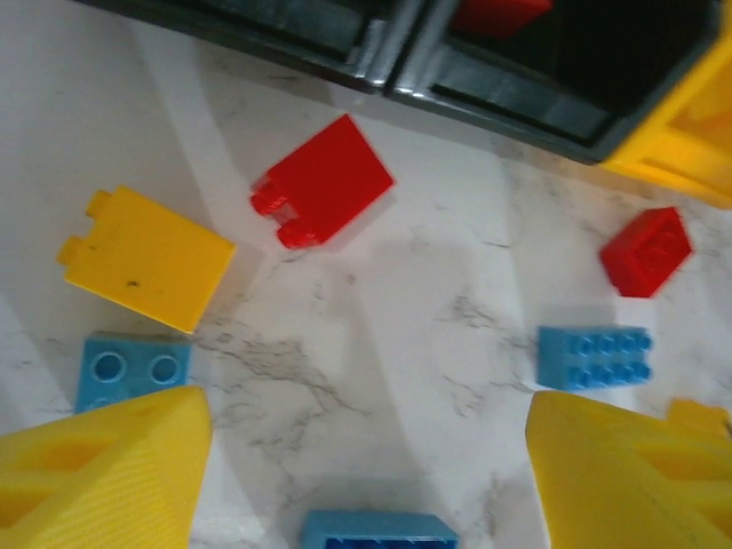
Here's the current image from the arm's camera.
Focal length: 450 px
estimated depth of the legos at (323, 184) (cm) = 15.6
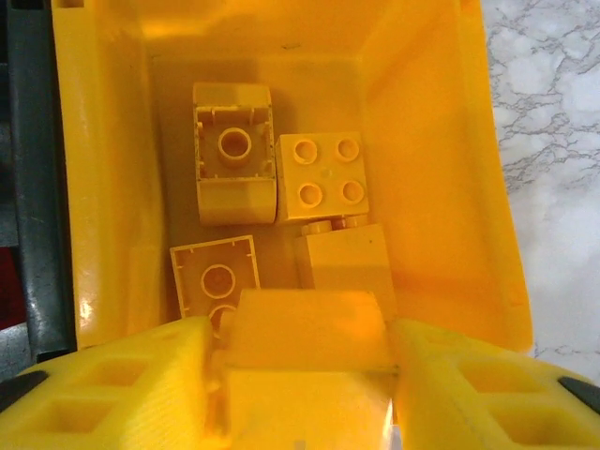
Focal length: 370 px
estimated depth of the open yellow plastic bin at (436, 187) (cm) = 13.3
